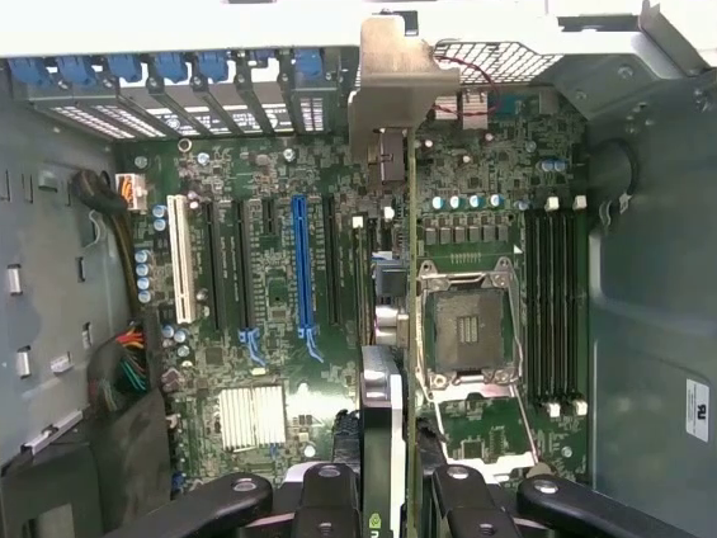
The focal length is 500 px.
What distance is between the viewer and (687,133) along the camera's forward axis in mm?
252

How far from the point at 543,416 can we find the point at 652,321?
0.383ft

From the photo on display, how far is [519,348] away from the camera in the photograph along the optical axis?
0.358 meters

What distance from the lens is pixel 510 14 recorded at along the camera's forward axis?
0.659 ft

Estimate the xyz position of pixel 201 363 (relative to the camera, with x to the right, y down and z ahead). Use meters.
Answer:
(-0.111, 0.067, 0.352)

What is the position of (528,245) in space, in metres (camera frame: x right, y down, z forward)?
(0.122, -0.017, 0.359)

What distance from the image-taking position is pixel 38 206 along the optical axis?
9.77 inches

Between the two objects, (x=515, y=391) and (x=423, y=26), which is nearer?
(x=423, y=26)

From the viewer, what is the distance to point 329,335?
355mm

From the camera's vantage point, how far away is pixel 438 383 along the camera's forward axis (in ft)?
1.174

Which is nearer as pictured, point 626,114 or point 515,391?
point 626,114

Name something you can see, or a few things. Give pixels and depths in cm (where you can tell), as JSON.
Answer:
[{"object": "gpu", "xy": [394, 98]}, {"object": "open CPU socket", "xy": [470, 320], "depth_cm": 36.0}, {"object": "motherboard", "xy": [262, 353], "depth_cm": 35.3}]

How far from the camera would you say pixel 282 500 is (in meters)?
0.100

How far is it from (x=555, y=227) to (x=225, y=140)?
24.0cm

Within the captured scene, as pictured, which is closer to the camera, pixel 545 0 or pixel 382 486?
pixel 382 486

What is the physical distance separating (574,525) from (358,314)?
269 millimetres

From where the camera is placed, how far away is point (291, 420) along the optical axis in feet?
1.173

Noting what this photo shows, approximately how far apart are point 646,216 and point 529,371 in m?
0.135
